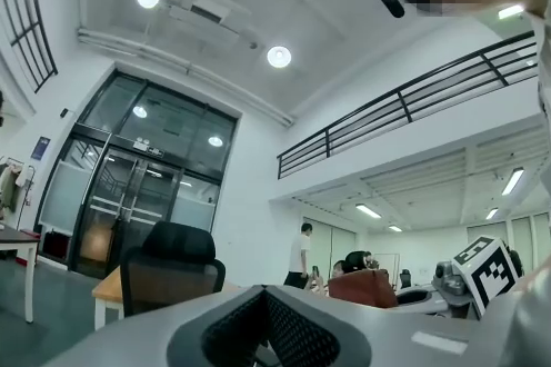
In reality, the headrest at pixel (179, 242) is 0.177 meters wide.
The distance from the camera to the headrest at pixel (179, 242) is 0.741 meters.
